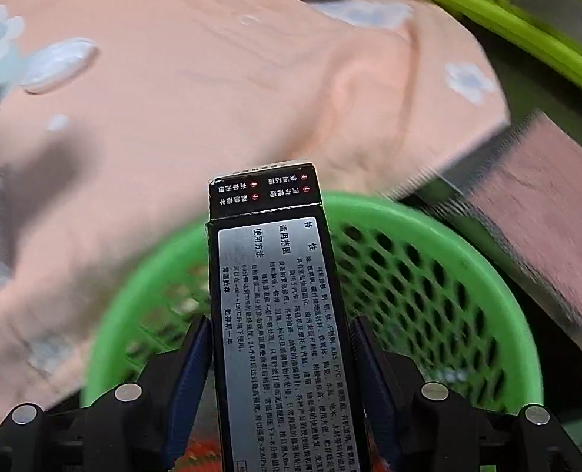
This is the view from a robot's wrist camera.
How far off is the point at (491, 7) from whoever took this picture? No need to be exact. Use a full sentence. The estimated depth of the point at (491, 7) from the camera is 28 centimetres.
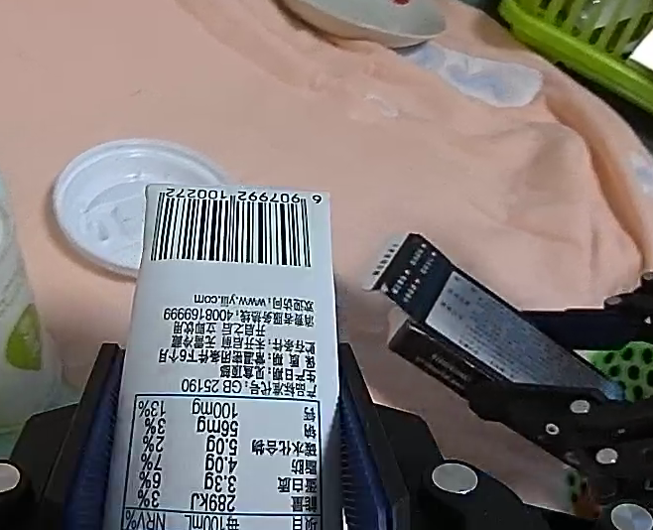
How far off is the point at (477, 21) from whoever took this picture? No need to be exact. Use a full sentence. The estimated depth of the point at (477, 21) from the camera is 58 centimetres.
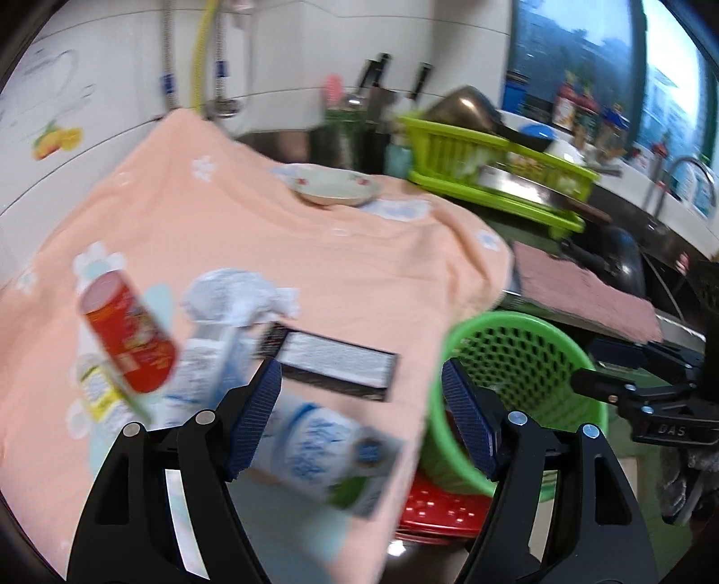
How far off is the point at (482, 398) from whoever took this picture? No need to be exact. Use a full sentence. The estimated depth of the point at (482, 398) from the camera is 8 centimetres.
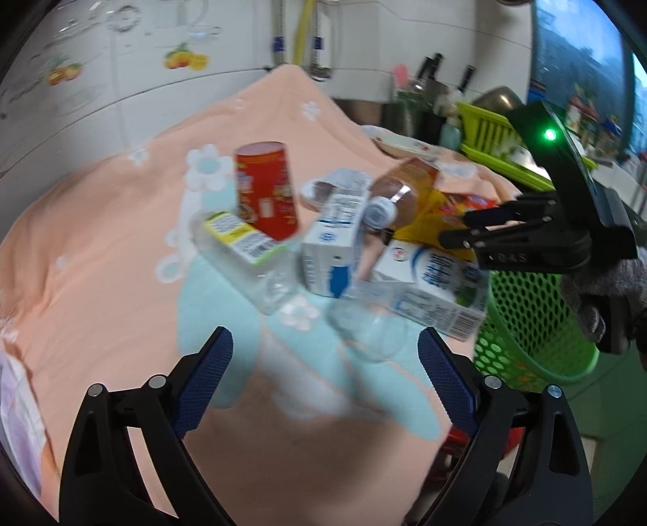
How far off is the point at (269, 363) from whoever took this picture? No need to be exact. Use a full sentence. The estimated depth of the point at (269, 363) from the camera is 19 centimetres.
